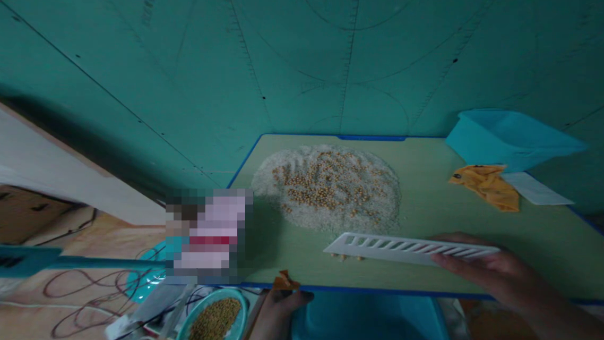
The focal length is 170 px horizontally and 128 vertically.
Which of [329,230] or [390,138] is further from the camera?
[390,138]

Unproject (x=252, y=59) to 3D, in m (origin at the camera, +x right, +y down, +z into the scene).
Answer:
(-0.096, -0.297, 0.358)

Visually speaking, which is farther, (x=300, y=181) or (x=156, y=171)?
(x=156, y=171)

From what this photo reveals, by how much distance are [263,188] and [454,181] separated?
386mm

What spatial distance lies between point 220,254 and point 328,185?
210mm

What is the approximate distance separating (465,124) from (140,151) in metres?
1.029

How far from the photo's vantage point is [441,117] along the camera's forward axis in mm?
399

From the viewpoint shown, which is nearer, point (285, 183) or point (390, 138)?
point (285, 183)

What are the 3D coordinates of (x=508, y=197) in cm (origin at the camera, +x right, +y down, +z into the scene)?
(37.0, 6.6, 25.8)

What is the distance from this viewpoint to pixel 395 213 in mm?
271

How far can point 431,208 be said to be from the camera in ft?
0.881

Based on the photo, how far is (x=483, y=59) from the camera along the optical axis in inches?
11.15

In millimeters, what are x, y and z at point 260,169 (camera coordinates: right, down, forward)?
(-90, -2, 386)

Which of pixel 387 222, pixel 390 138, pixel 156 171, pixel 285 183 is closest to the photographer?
pixel 387 222

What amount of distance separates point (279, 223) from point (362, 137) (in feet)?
1.219

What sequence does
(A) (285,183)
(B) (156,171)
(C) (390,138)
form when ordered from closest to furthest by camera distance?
1. (A) (285,183)
2. (C) (390,138)
3. (B) (156,171)

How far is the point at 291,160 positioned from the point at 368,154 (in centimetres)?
18.6

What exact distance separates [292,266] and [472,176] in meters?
0.407

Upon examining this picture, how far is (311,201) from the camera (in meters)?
0.296

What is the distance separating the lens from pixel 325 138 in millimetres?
481

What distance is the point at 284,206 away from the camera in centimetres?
29.9

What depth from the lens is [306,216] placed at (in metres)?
0.280

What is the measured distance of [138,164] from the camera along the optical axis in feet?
2.598
